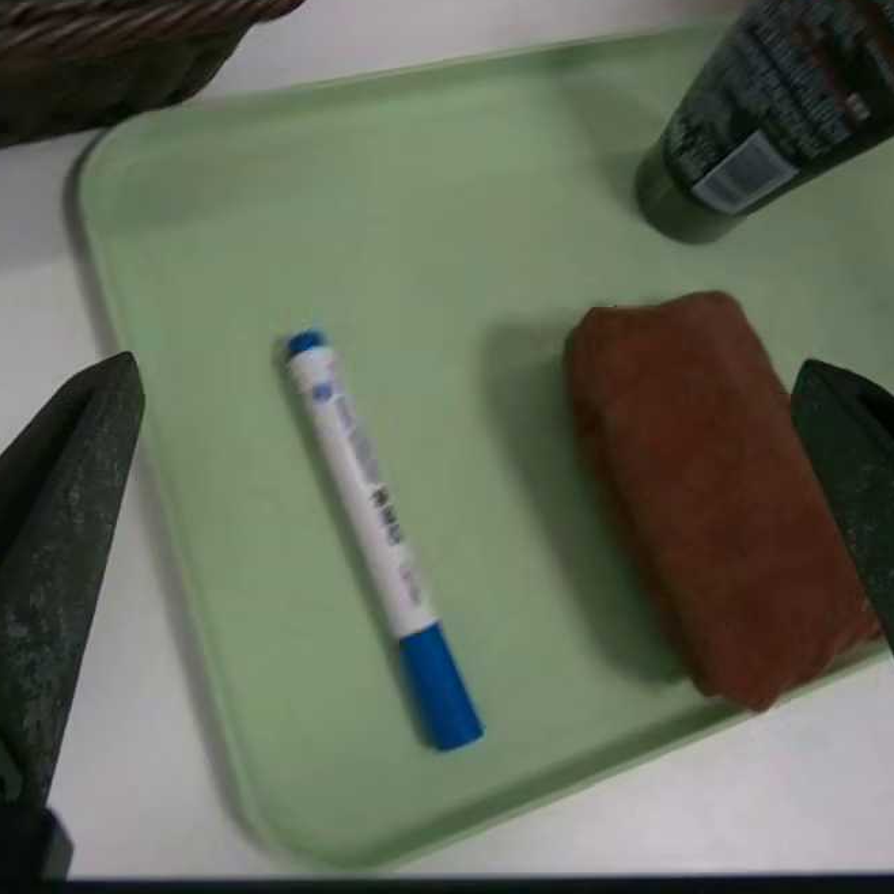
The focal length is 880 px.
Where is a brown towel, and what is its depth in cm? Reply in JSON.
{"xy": [680, 402], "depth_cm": 27.7}
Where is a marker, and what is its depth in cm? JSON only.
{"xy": [438, 692], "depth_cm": 27.6}
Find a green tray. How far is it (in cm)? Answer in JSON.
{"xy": [396, 209], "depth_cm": 33.9}
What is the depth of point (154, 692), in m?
0.28
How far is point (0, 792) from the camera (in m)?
0.08
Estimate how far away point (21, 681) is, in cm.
8.1
